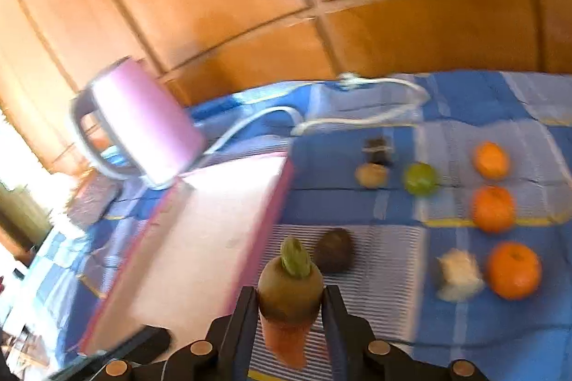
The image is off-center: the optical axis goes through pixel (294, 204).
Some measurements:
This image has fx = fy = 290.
Query: Using a camera-centered coordinate system with x right, y down, z forward, where is the pink kettle, in cm?
Result: -24.1, -16.4, 39.2
